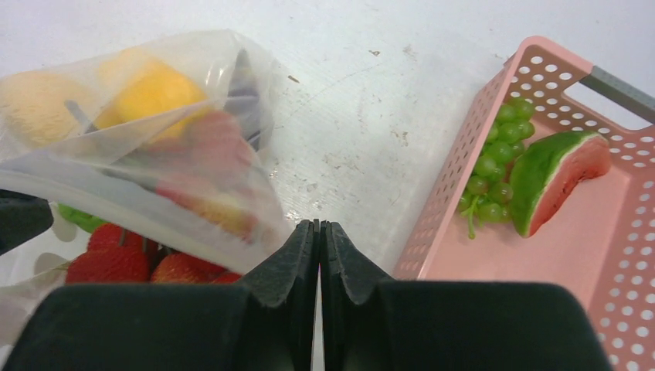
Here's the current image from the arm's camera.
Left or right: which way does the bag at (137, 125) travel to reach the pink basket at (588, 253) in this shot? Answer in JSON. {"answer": "right"}
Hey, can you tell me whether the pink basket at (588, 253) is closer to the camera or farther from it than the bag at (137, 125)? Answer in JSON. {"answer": "farther"}
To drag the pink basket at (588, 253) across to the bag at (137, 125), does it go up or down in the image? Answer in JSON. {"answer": "up"}
